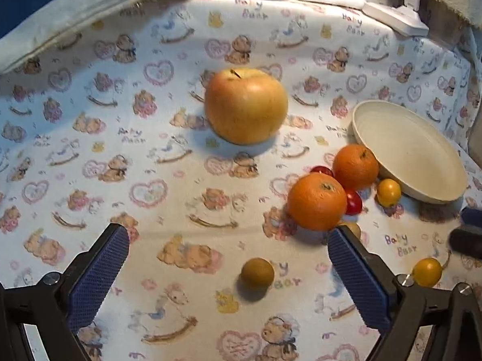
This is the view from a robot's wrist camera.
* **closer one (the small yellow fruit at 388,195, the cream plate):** The small yellow fruit.
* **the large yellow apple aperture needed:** 3.3 inches.
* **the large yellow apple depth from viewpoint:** 8.8 inches.
